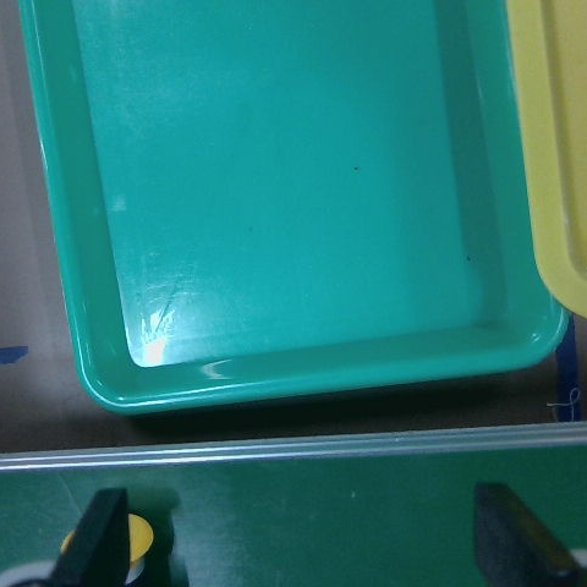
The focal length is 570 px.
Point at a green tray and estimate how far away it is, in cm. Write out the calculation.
Pixel: (286, 180)
Edge pixels: (52, 210), (520, 155)
Apparent span = sqrt((520 - 52)^2 + (210 - 155)^2) = 471 px
Actual span: about 23.9 cm
Depth = focal length * actual span / apparent span = 570 * 23.9 / 471 = 28.9 cm
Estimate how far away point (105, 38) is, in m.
0.32
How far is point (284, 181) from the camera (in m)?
0.31
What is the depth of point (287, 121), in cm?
30.4
